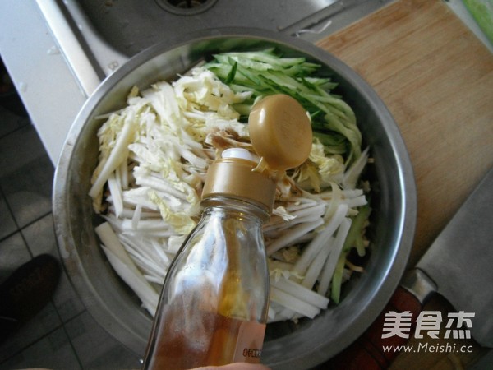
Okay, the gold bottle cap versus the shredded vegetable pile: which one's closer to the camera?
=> gold bottle cap
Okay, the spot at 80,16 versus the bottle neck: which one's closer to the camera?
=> bottle neck
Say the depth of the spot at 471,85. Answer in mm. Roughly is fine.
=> 428
